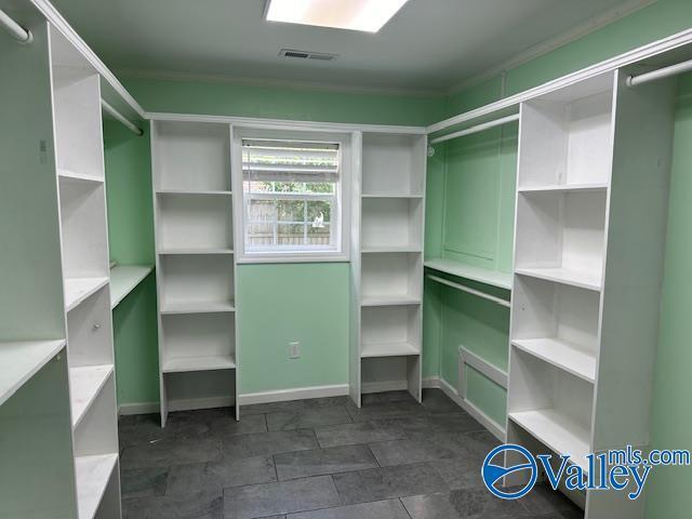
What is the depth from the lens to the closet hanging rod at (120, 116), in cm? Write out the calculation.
Edge pixels: (100, 101), (142, 135)
True size across the view ~ 32.7 cm
Size in the image = sqrt((142 - 100)**2 + (135 - 101)**2) = 54 px
Focal length ~ 470 px
Distance = focal length * true size / size in the image = 470 * 32.7 / 54 = 284.6 cm
